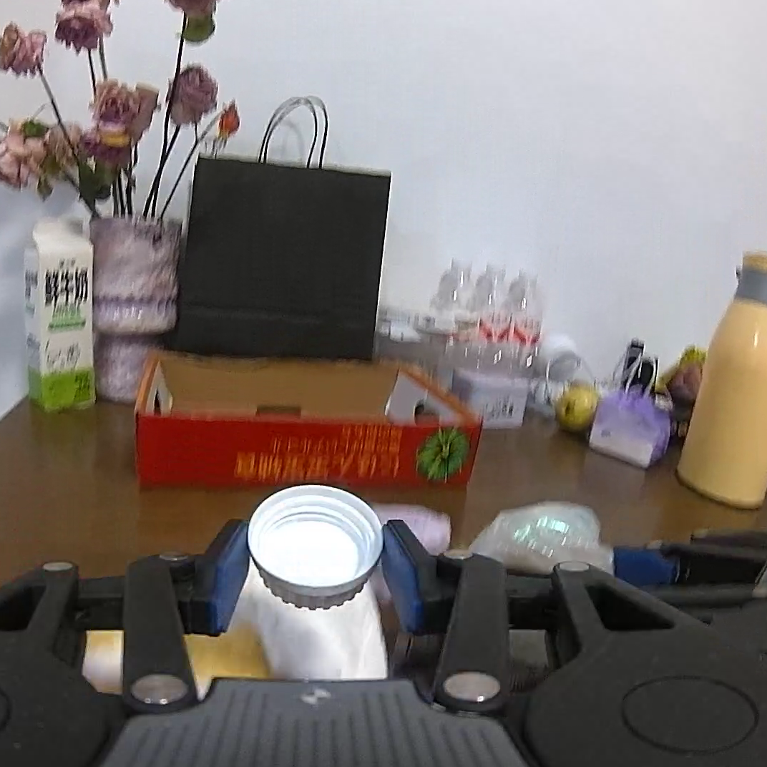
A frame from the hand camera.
<question>Fingers open to 100 mm. Is the black paper bag near x=282, y=259 too wide for them? Reply YES or NO.</question>
<answer>YES.</answer>
<question>Toward the black paper bag near x=282, y=259, does the red cardboard box near x=214, y=420 need to move up or down in the image?</question>
<answer>Up.</answer>
<question>Looking at the black paper bag near x=282, y=259, would the red cardboard box near x=214, y=420 have to come closer to the camera or go farther from it to end up there?</question>
<answer>Farther.</answer>
